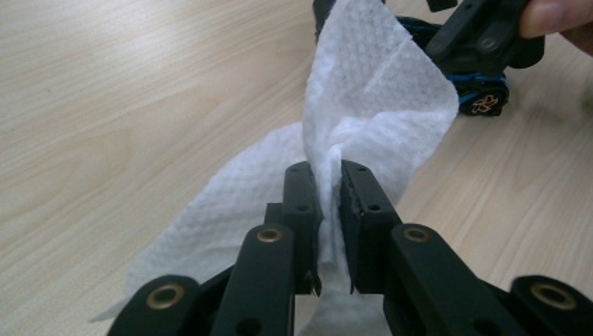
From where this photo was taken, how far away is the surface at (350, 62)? 11.2 cm.
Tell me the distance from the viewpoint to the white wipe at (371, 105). 12.0 cm.
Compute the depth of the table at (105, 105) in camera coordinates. 17.7 cm.
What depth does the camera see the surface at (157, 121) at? 17.6 cm.
